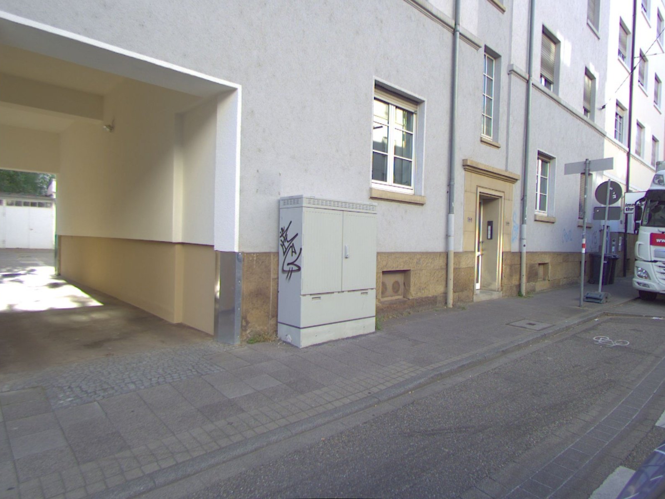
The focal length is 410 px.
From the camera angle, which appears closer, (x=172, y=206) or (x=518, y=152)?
(x=172, y=206)

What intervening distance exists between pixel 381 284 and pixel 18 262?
51.1 ft

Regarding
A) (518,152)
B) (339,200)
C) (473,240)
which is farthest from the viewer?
(518,152)

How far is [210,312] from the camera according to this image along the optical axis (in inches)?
283

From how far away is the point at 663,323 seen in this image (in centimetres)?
776

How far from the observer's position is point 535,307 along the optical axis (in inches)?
335

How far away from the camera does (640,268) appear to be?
1095 centimetres

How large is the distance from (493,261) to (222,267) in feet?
23.7

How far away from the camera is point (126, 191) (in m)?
7.84

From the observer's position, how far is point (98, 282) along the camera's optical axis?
31.4 feet

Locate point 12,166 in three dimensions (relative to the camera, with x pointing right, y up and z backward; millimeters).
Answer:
(-9060, 2272, -11760)

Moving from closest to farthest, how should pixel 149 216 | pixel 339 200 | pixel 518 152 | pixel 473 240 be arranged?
pixel 339 200, pixel 149 216, pixel 473 240, pixel 518 152

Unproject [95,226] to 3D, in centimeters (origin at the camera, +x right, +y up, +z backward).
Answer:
(-539, 52, -946)

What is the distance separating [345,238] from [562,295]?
25.2 feet

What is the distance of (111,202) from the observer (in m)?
8.56

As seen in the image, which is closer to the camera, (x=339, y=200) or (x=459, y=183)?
(x=339, y=200)

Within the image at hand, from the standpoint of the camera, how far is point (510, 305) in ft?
28.7

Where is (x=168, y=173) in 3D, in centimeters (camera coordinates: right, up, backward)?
(-249, 112, -631)

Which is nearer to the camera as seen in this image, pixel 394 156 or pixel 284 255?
pixel 284 255

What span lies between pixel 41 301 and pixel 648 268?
14.1 metres

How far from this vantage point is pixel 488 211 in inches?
402

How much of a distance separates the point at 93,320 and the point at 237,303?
8.81 ft

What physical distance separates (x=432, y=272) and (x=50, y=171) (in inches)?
468
